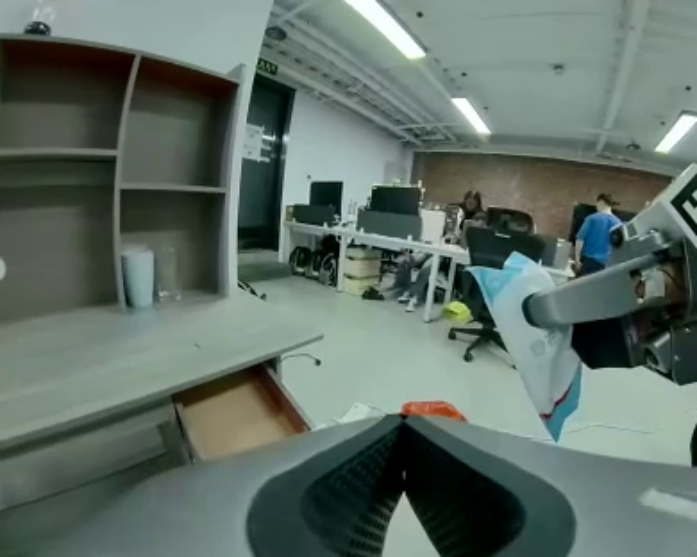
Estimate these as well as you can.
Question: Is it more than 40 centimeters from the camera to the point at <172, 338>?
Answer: Yes

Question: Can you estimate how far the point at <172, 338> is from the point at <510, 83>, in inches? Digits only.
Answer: 155.0

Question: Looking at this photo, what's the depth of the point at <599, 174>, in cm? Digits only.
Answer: 303.2

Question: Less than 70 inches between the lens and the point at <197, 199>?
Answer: Yes

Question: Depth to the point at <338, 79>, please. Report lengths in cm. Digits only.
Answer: 345.4

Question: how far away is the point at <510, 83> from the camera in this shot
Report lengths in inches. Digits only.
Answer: 98.5

